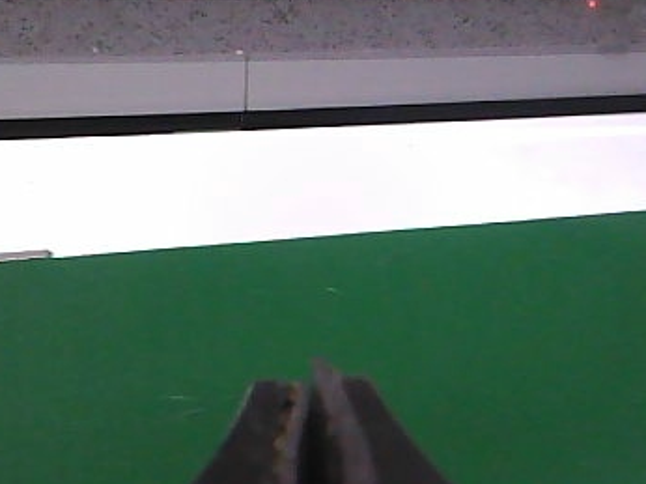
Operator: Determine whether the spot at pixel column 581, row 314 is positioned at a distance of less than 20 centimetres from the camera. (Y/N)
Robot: N
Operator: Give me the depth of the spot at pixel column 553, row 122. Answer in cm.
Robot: 61.3 centimetres.
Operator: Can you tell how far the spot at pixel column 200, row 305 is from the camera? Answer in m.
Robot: 0.371 metres, roughly.
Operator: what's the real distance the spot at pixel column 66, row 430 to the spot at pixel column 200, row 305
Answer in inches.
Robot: Estimated: 3.0 inches.
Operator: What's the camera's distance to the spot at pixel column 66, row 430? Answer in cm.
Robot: I'd say 32.1 centimetres.
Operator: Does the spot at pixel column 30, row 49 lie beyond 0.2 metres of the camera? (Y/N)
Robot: Y
